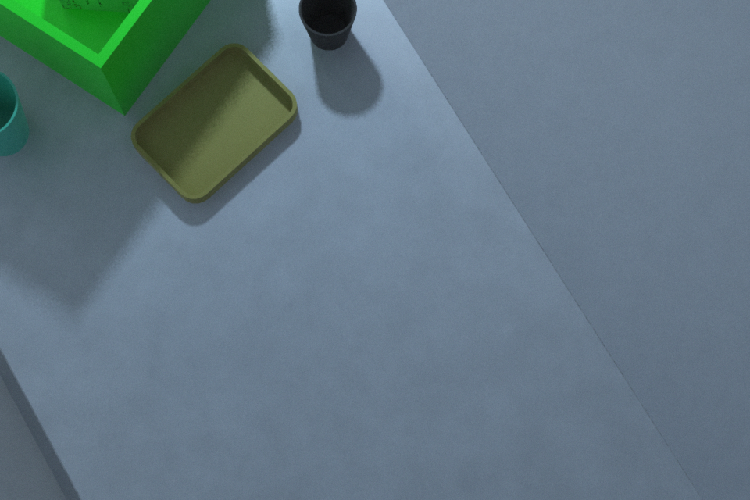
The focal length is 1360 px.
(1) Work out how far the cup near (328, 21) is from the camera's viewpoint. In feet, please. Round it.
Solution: Approximately 6 ft.
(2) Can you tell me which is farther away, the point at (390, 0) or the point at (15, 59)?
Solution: Looks like the point at (390, 0).
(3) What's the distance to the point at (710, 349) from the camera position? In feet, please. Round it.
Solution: The depth is 9 ft.
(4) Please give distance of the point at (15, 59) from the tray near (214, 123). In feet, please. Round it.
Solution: I get 1 ft.
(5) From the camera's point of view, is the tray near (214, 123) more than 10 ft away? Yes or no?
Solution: no
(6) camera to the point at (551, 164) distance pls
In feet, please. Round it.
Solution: Depth: 9 ft.
